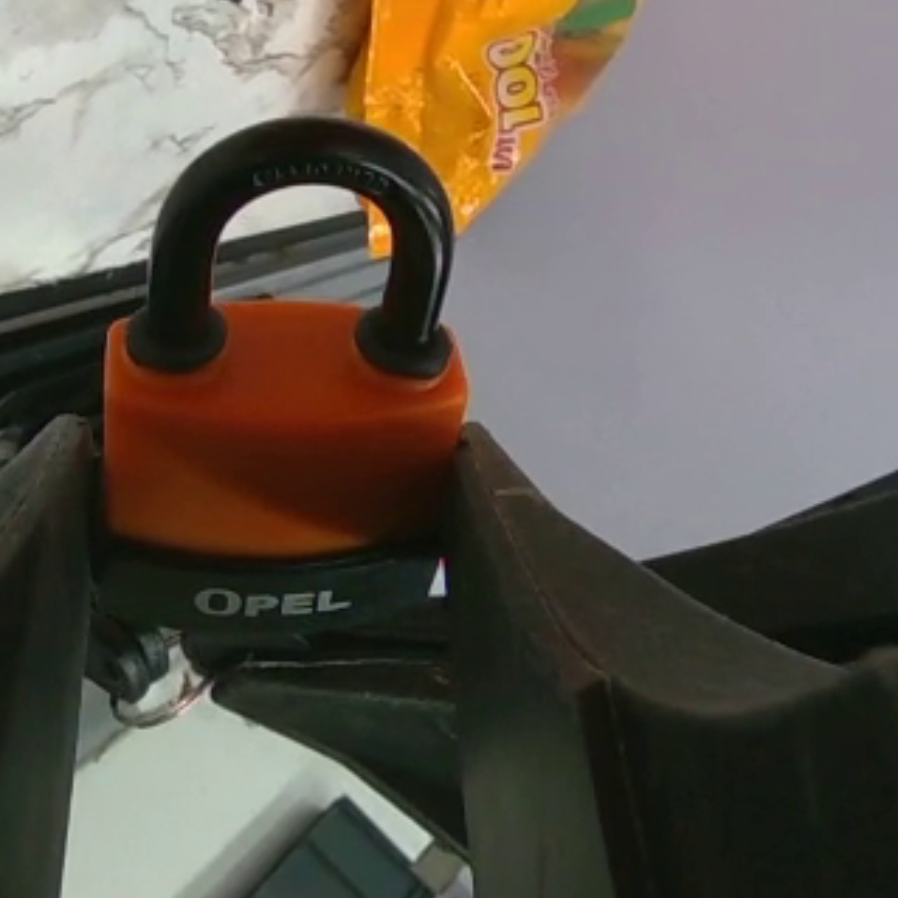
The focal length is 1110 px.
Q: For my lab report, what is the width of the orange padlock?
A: 4.1 cm
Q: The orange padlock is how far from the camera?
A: 12.1 cm
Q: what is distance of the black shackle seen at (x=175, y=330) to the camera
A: 12.2 cm
